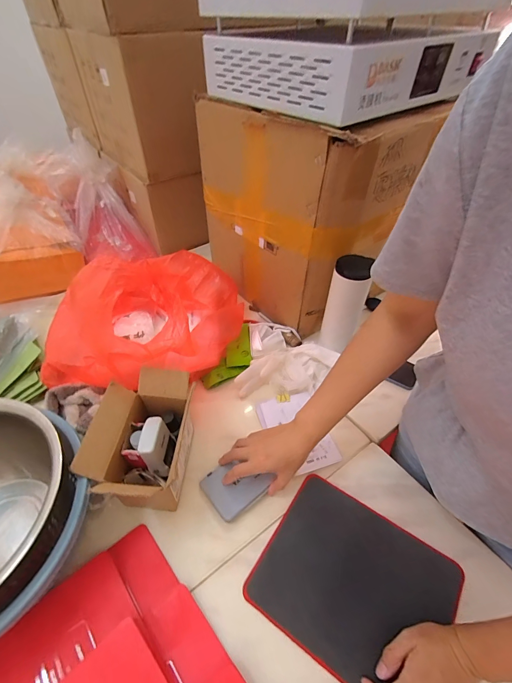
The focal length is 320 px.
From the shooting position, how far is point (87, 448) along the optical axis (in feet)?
1.37

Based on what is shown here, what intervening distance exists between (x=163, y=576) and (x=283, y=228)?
60.1 centimetres

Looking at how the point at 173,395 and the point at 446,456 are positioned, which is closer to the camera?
the point at 446,456

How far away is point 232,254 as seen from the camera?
2.591ft

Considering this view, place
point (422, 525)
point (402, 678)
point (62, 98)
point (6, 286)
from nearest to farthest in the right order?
point (402, 678)
point (422, 525)
point (6, 286)
point (62, 98)

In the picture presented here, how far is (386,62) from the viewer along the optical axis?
1.540 feet

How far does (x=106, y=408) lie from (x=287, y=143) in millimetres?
506

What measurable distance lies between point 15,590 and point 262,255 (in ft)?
2.19

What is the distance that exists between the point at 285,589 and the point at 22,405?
451 mm

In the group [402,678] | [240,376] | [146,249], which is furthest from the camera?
[146,249]

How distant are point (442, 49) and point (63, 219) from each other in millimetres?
910

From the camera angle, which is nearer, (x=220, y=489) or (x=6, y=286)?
(x=220, y=489)

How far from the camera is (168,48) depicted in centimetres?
74.6

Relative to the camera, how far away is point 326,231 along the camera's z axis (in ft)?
1.84

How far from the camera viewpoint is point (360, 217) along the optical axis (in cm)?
56.8

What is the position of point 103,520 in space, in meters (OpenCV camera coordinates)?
(-0.236, 0.280, 0.461)

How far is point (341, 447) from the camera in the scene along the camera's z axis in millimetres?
555

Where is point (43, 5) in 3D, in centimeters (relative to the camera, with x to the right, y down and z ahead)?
(-58.0, -90.3, 92.2)

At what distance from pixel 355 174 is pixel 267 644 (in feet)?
2.17

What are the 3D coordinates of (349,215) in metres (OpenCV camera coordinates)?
(0.156, -0.205, 0.555)

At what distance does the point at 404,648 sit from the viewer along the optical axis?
0.34 m

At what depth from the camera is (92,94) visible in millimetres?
873

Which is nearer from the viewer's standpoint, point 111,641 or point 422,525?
point 111,641
